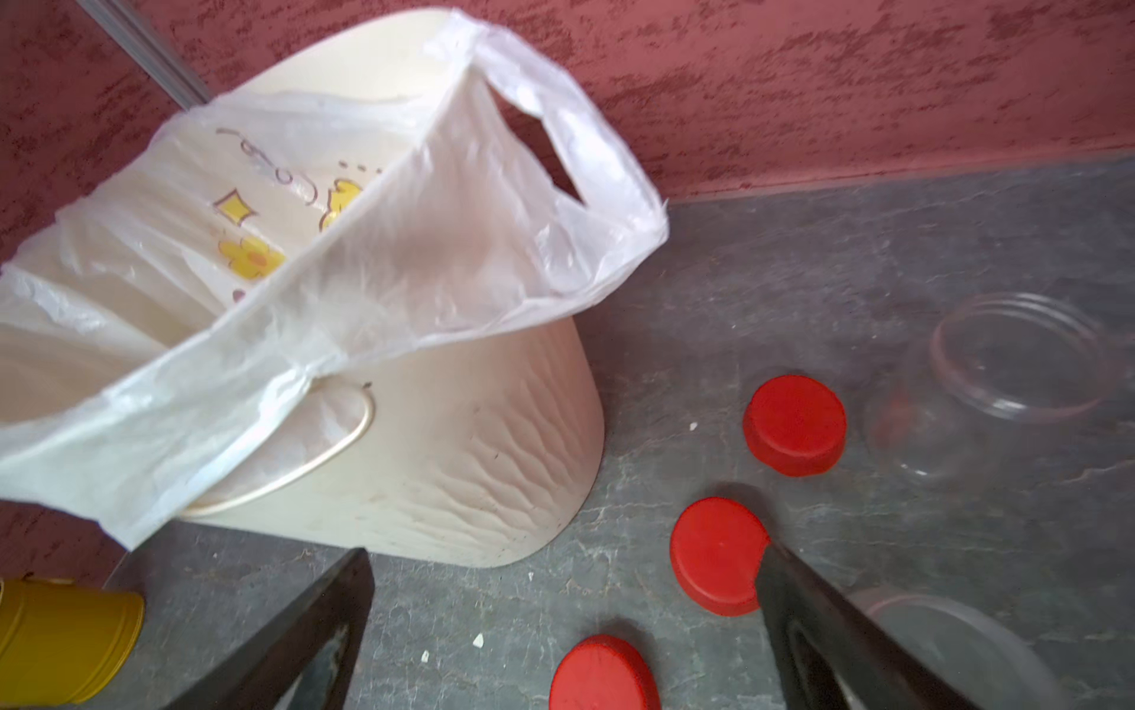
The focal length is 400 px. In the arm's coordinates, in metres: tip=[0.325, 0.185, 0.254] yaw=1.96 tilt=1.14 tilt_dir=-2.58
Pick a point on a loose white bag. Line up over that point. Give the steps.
Loose white bag: at (430, 246)
Going straight down, the gripper lands at: (683, 639)
Gap right in the image ≈ -0.031 m
Gap up in the image ≈ 0.080 m
Image right, in the arm's axes = (cos(yaw), sin(yaw)) = (cos(1.96), sin(1.96)) = (-0.379, 0.925)
Image up, in the arm's axes = (-sin(yaw), cos(yaw)) = (-0.925, -0.379)
Move = gap right × image right + gap up × image up = -0.031 × (-0.379, 0.925) + 0.080 × (-0.925, -0.379) = (-0.062, -0.059) m
Goal = tip + move = (0.325, 0.185) + (-0.062, -0.059) = (0.263, 0.126) m
Length of the move = √((-0.062)² + (-0.059)²) = 0.086 m
Lined up before the move (within 0.02 m)? 0.086 ≥ 0.02, so no
